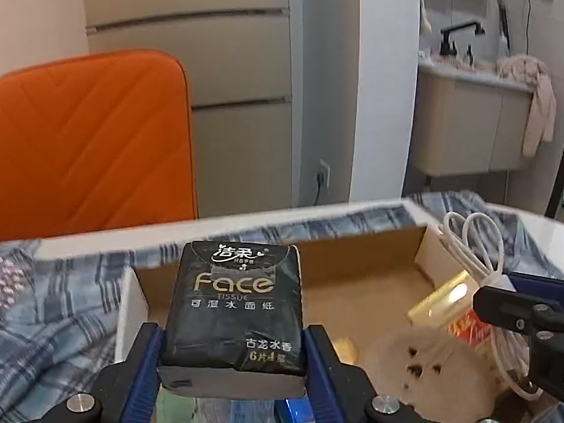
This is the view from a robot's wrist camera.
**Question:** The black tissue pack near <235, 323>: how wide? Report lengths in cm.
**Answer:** roughly 4.5 cm

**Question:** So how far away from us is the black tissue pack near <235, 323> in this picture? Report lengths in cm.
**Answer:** roughly 11.8 cm

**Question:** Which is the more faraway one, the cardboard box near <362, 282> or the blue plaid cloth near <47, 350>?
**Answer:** the cardboard box

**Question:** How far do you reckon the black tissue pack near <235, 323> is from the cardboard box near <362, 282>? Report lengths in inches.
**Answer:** roughly 7.8 in

